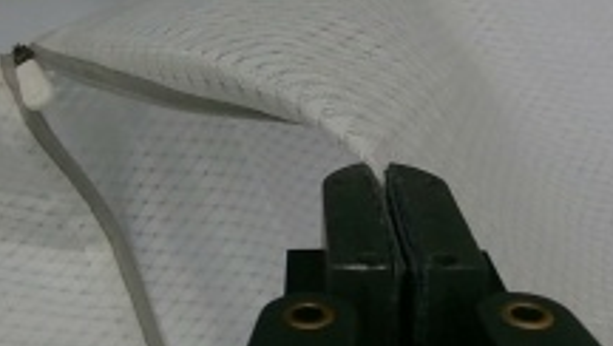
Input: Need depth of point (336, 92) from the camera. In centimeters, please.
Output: ~15.2 centimeters.
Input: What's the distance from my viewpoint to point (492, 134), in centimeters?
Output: ~27.4 centimeters.
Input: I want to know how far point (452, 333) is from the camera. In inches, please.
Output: ~3.0 inches.
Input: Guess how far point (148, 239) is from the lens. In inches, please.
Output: ~9.7 inches.
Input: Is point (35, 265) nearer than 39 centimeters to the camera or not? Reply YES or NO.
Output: YES.
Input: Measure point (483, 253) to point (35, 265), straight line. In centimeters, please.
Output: ~20.7 centimeters.
